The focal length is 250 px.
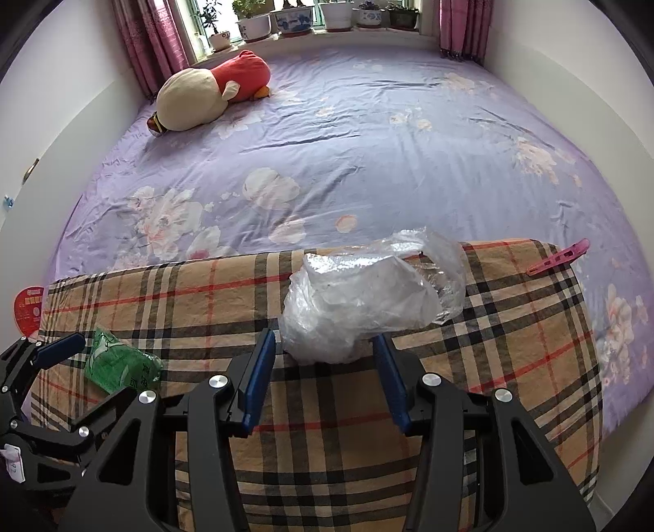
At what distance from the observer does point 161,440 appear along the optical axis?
4.7 cm

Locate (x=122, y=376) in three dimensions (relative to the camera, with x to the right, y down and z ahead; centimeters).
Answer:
(-13.7, 7.2, 11.6)

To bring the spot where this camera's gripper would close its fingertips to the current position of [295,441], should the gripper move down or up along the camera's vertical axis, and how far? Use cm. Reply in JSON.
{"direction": "down", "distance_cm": 4.9}

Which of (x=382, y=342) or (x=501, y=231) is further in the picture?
(x=501, y=231)

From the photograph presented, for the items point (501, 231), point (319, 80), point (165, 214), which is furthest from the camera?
point (319, 80)

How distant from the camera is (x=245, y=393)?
2.74 inches

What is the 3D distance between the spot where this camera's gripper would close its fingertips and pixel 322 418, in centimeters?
4.2

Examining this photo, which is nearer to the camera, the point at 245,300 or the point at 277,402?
the point at 277,402

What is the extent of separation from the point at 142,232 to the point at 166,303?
21.29 inches

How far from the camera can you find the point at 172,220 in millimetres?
534

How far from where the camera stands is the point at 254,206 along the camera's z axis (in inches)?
20.75

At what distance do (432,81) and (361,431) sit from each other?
4.147 ft

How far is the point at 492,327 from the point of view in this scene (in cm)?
11.9

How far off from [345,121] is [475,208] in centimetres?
45.4

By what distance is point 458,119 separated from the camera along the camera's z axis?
66.5cm

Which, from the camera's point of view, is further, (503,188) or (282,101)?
(282,101)

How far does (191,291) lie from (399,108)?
0.85 meters

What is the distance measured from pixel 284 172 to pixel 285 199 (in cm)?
8.5

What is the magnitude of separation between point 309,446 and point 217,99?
1036 millimetres

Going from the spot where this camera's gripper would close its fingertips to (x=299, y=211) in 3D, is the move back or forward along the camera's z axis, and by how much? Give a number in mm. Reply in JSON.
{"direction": "forward", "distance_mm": 387}

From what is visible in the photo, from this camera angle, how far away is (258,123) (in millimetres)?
717

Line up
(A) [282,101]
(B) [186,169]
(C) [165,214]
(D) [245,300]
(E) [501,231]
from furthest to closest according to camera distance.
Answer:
1. (A) [282,101]
2. (B) [186,169]
3. (C) [165,214]
4. (E) [501,231]
5. (D) [245,300]

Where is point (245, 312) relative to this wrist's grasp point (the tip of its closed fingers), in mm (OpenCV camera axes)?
(-49, -11, 12)

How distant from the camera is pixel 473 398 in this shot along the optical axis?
0.07 metres

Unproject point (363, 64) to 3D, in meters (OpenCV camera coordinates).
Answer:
(0.188, -1.007, 0.929)

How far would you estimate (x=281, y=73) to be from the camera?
941 mm

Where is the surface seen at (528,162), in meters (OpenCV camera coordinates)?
(0.630, -0.331, 0.540)
